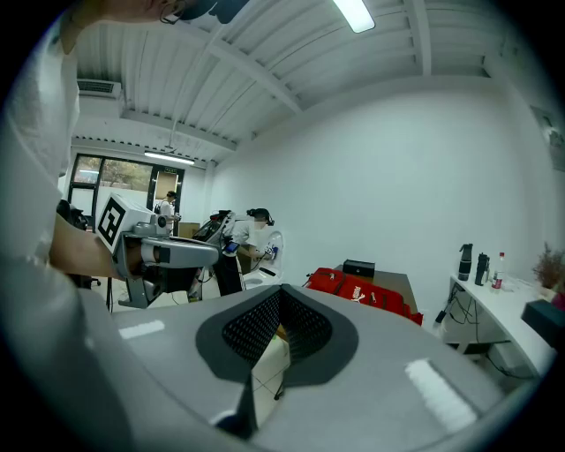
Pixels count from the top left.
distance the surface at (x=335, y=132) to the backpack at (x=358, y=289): 1.5 m
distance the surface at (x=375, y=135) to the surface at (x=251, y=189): 1.9 m
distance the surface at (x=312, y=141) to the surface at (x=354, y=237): 1.2 m
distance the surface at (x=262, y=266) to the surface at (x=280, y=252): 0.3 m
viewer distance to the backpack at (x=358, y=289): 0.5 m
